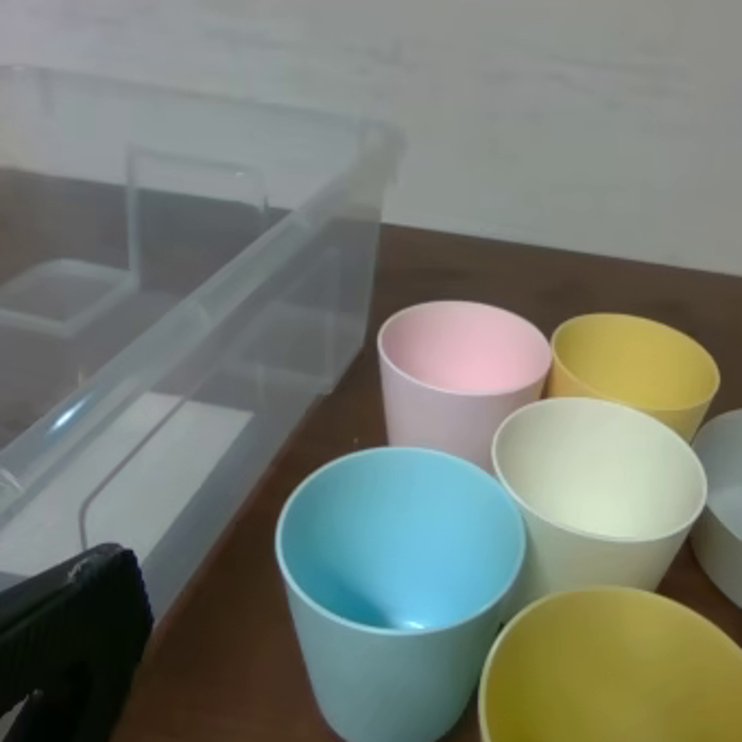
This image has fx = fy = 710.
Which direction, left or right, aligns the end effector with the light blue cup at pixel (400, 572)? left
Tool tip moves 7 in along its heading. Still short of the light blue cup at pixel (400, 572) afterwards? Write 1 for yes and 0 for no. 0
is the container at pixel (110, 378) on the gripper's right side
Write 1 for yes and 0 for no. 0
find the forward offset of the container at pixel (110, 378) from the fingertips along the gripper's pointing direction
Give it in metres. about 0.092 m
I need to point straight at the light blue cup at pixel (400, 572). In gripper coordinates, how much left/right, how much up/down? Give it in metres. 0.029 m left, then 0.121 m down
